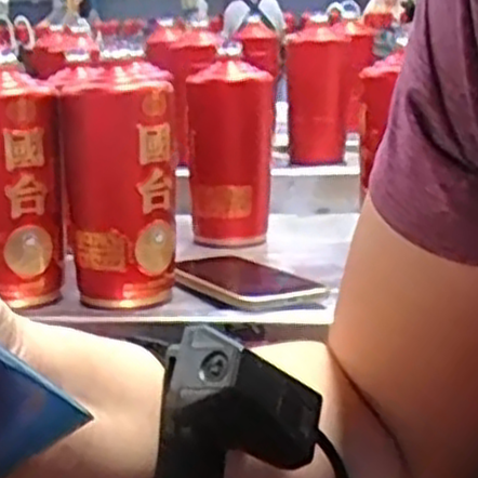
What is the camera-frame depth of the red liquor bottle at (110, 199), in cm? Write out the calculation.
Edges: (111, 60), (118, 308)
Actual size parallel to the image plane ≈ 19.0 cm
Apparent size = √((118 − 111)² + (308 − 60)²) = 248 px
Focal length ≈ 820 px
Depth = focal length × actual size / apparent size = 820 × 19.0 / 248 = 62.8 cm
